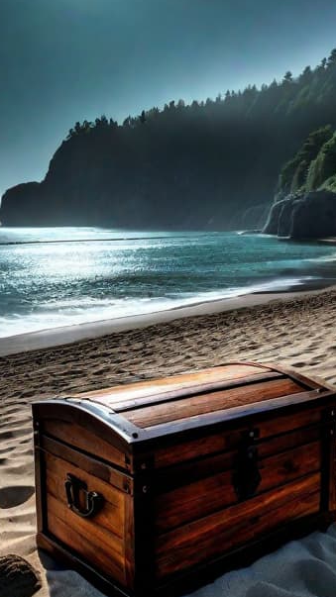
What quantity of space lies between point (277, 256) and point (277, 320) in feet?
77.1

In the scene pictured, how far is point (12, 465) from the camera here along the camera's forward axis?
4.00m

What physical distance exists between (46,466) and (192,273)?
23.4 metres

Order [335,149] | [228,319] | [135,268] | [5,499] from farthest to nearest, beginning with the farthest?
[335,149]
[135,268]
[228,319]
[5,499]

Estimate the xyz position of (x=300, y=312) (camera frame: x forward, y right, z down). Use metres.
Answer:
(11.69, 3.26, 0.32)

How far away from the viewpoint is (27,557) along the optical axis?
268 centimetres

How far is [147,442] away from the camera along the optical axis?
76.3 inches

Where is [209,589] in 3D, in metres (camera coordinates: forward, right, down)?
(2.28, 0.20, 1.35)

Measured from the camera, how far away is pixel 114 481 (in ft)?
6.77

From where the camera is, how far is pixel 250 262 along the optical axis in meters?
30.0

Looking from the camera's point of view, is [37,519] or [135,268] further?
[135,268]

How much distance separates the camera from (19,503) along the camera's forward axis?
3367 millimetres

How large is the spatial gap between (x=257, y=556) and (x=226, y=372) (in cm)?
94

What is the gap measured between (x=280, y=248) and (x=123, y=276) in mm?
21675

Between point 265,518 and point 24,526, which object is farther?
point 24,526

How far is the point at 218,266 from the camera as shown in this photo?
28.8 m

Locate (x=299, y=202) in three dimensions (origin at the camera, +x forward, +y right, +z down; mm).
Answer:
(55687, 15537, -11369)

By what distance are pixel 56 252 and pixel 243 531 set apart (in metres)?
55.2

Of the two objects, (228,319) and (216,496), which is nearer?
(216,496)

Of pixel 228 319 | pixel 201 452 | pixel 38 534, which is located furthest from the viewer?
pixel 228 319

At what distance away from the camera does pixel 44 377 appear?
731 centimetres

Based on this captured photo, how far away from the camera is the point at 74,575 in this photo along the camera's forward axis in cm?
245

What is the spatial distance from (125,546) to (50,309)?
47.0 ft
